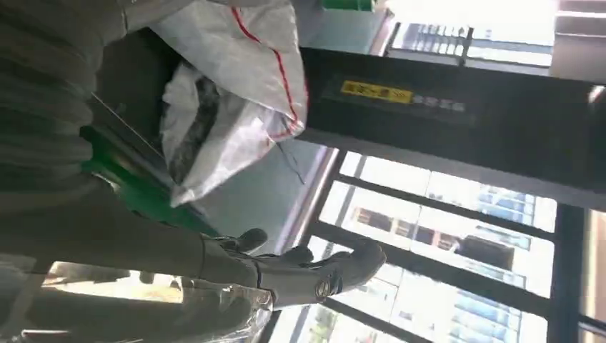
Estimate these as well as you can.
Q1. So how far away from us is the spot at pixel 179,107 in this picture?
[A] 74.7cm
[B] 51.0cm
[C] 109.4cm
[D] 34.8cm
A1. D

